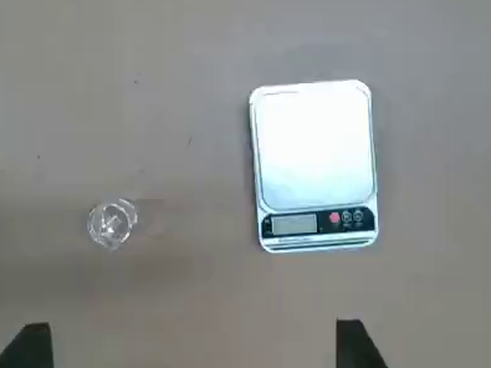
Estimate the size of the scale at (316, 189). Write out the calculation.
Real span: about 20.3 cm
Edges: (309, 84), (320, 250)
Apparent span = sqrt((320 - 309)^2 + (250 - 84)^2) = 166 px
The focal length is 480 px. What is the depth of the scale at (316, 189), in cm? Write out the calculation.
Distance from the camera = focal length * real span / apparent span = 480 * 20.3 / 166 = 58.7 cm
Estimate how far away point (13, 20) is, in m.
0.593
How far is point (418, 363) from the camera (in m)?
0.613
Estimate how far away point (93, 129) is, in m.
0.601
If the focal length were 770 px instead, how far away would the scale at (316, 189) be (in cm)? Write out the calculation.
Distance from the camera = focal length * real span / apparent span = 770 * 20.3 / 166 = 94.2 cm
